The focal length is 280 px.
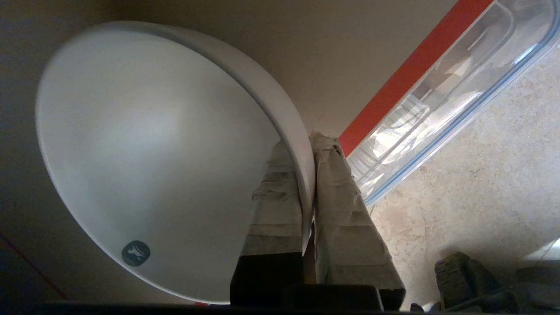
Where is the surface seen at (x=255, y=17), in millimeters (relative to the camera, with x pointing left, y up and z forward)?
(13, 70, 139)

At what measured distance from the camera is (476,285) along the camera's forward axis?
1.758 feet

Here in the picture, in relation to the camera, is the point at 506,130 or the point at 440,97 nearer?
the point at 440,97

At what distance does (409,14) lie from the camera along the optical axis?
0.12m

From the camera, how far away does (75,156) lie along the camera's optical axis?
5.58 inches

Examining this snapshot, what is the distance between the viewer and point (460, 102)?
282 mm

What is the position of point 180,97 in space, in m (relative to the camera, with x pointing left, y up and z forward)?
(0.052, 0.032, 0.145)

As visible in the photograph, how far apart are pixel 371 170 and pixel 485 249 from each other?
1.551ft

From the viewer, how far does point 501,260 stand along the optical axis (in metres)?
0.61

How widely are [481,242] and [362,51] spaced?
67.8cm

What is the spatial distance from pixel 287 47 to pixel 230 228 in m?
0.10

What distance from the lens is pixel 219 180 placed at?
165 mm

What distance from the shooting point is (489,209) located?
0.59 m

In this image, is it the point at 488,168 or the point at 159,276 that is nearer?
the point at 159,276

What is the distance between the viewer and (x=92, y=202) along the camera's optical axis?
14.8 cm

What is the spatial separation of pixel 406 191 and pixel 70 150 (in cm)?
65.8

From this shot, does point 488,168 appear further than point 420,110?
Yes

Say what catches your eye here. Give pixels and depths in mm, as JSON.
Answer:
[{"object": "dish", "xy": [145, 145], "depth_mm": 156}]
